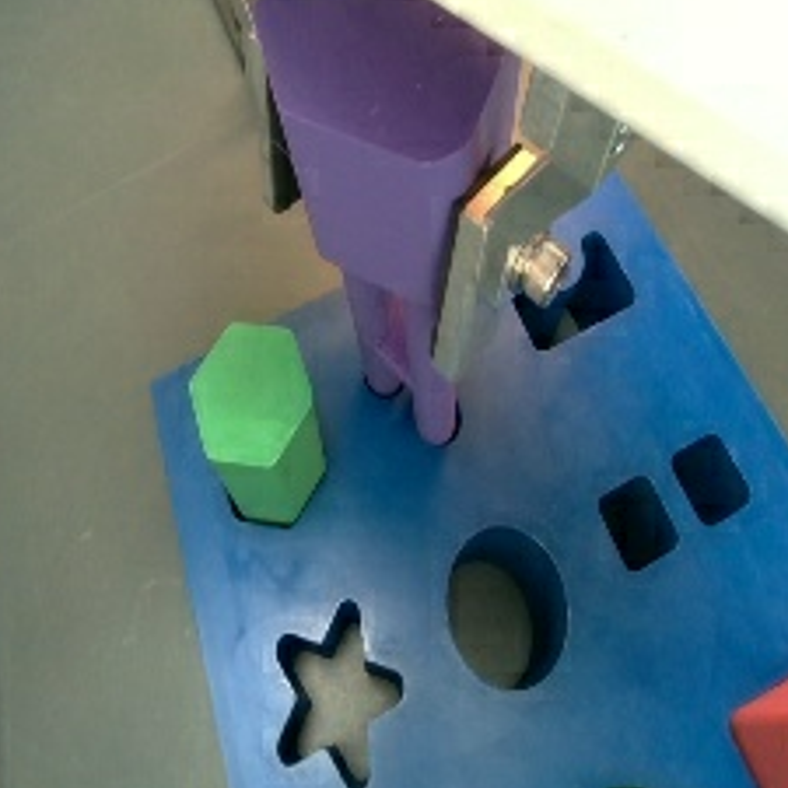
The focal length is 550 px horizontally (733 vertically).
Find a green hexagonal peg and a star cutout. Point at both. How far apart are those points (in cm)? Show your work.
Green hexagonal peg: at (253, 418), depth: about 17.5 cm
Star cutout: at (337, 688), depth: about 23.8 cm
Gap across the image: about 9.7 cm
Depth gap = 23.8 - 17.5 = 6.3 cm
Straight-line distance = sqrt(gap across the image^2 + depth gap^2) = sqrt(9.7^2 + 6.3^2) = 11.6 cm
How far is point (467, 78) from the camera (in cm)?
11.7
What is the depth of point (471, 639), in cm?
24.3
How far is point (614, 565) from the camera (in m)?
0.20
